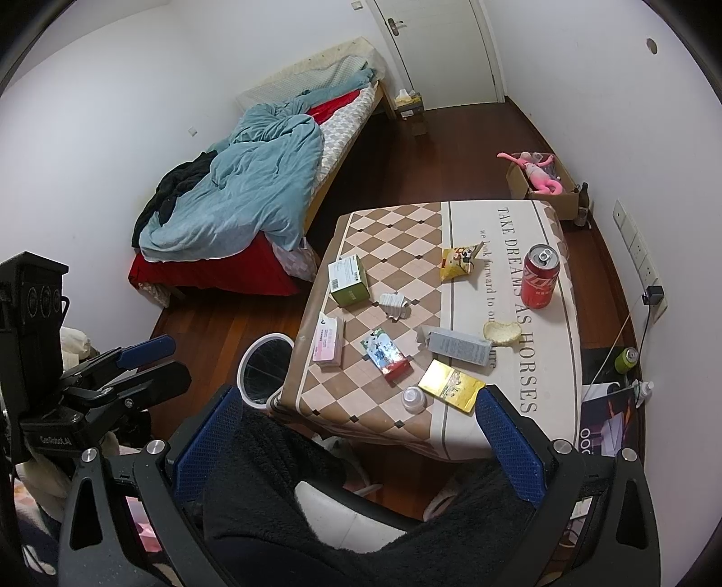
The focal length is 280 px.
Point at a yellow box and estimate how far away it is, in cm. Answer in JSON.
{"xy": [451, 385], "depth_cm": 41.7}
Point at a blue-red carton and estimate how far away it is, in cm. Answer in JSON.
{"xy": [386, 355], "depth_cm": 46.8}
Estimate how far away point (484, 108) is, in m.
1.840
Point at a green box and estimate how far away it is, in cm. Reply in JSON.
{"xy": [347, 285], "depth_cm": 55.7}
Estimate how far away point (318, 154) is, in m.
1.050
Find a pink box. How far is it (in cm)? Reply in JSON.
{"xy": [329, 345], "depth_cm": 52.5}
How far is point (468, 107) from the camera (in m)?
1.936
